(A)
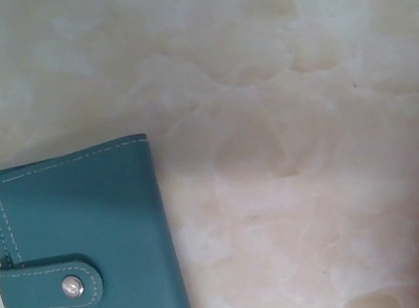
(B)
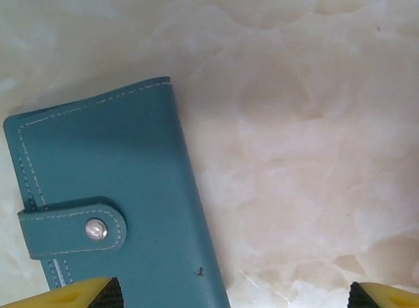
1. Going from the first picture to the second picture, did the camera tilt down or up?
down
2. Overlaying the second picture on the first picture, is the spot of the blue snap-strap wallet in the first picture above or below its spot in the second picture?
below
